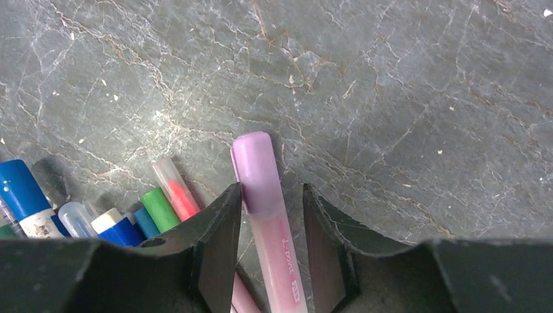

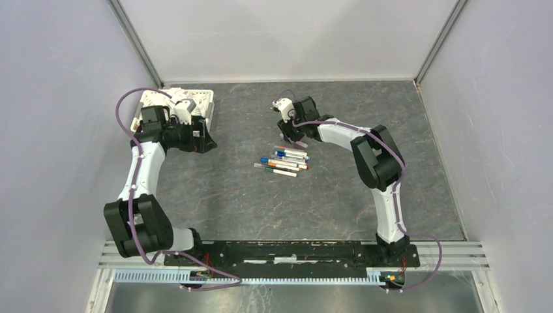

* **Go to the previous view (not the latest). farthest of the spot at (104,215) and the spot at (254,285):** The spot at (254,285)
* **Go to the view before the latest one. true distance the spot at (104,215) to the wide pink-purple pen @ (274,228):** 8.7 cm
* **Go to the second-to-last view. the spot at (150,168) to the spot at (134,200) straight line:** 2.2 cm
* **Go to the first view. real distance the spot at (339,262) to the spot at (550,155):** 18.1 cm
